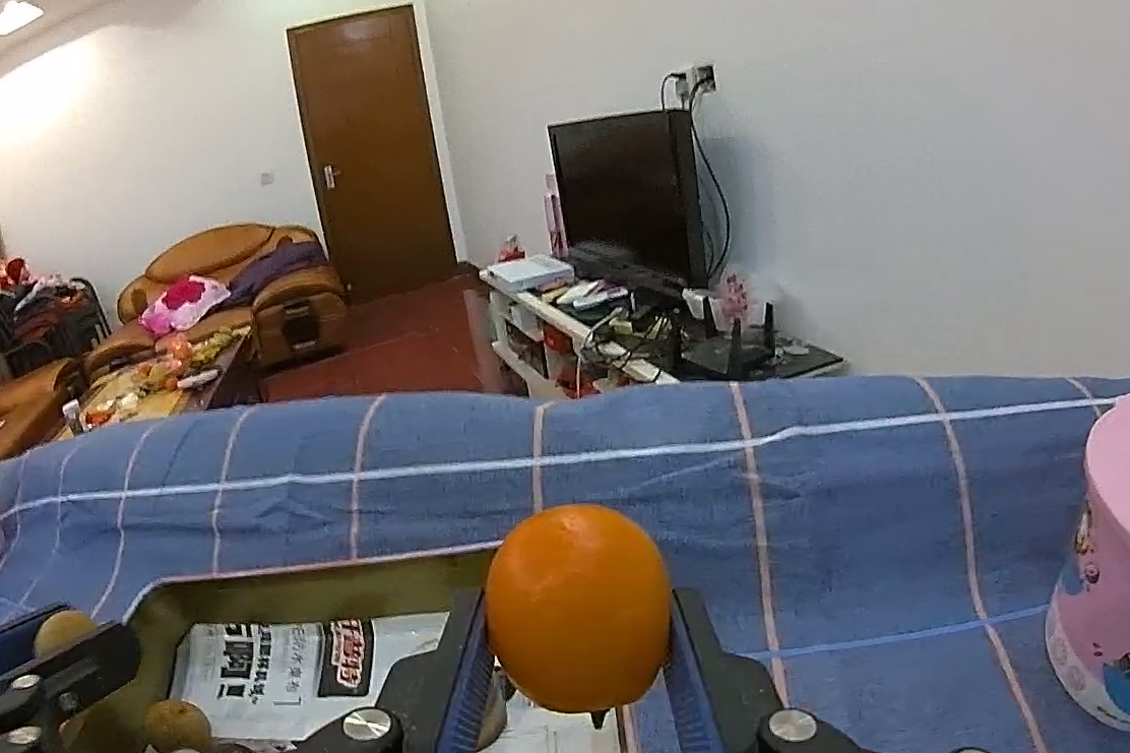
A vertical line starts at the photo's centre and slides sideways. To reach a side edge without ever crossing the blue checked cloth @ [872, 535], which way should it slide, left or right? Left
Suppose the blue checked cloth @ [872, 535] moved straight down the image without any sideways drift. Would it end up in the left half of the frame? No
